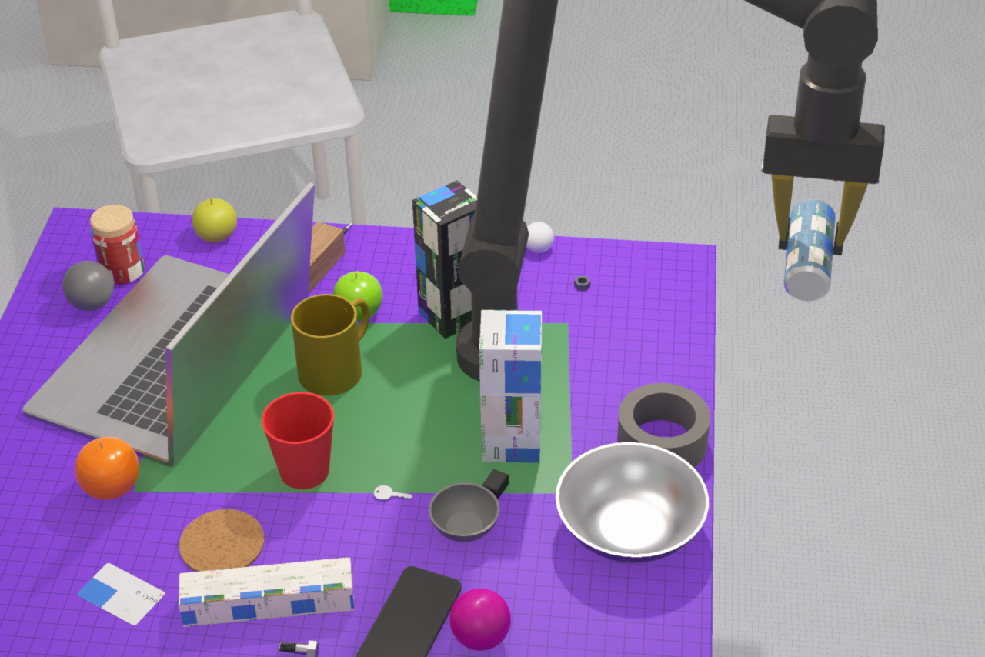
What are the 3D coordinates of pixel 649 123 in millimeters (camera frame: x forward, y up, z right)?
(3833, 466, 356)

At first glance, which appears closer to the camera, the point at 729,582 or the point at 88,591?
the point at 88,591

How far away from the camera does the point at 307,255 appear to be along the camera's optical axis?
7.184 feet

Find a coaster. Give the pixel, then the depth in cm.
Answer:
[222, 541], 195.2 cm

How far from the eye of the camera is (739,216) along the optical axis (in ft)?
11.744

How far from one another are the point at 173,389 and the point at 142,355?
25.1 centimetres

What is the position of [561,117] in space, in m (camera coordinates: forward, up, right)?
(3.854, 0.483, 0.158)

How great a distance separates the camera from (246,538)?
1955 millimetres

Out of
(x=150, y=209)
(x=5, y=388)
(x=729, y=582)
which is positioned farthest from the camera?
(x=150, y=209)

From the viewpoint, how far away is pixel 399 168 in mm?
3717

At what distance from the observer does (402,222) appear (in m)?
3.577

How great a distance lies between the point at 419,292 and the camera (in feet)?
7.267

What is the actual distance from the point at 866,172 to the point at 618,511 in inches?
19.02

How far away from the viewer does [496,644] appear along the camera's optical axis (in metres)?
1.814

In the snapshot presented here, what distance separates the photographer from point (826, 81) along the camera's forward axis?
5.879 feet

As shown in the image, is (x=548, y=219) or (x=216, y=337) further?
(x=548, y=219)

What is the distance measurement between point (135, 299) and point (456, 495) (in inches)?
22.30

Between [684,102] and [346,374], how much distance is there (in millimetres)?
1967

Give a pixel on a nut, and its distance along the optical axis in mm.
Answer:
(580, 281), 2285 mm
